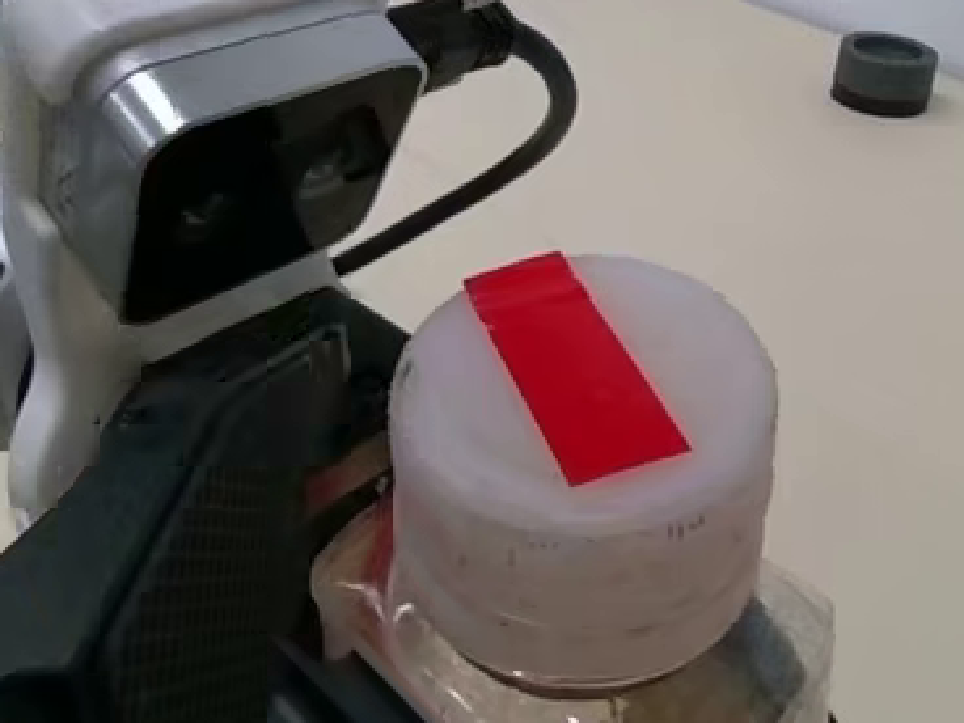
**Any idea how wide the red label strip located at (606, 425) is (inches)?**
0.5 inches

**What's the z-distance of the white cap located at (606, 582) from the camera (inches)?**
3.7 inches

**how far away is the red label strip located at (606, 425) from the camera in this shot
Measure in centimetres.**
9.8 centimetres

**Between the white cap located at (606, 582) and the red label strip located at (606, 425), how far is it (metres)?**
0.014 metres

